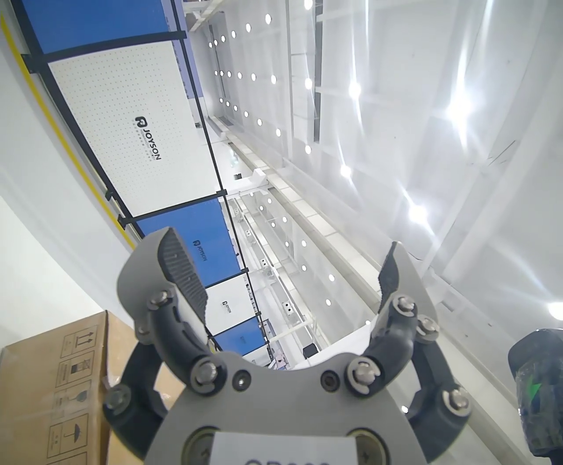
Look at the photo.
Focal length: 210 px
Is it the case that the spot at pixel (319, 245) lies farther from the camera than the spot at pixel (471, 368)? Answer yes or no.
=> Yes
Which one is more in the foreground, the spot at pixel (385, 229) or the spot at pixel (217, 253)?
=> spot at pixel (217, 253)
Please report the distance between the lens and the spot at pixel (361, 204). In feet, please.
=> 26.0
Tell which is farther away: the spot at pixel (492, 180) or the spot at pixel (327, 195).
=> spot at pixel (327, 195)
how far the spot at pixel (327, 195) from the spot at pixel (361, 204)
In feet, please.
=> 5.0
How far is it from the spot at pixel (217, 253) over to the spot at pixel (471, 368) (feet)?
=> 25.4
